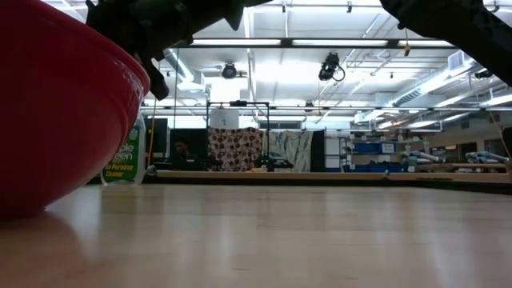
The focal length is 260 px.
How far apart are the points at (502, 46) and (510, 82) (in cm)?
6.5
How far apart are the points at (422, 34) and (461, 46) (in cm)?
5.4
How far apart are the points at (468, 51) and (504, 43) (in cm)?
3.8
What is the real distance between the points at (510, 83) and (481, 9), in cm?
11.9
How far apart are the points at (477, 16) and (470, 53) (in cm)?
5.3
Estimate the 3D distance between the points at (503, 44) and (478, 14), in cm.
5.2
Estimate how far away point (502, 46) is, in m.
0.339
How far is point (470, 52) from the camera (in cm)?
37.0
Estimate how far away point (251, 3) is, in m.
0.357
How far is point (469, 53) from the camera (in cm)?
37.2
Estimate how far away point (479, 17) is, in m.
0.341
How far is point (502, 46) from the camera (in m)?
0.339
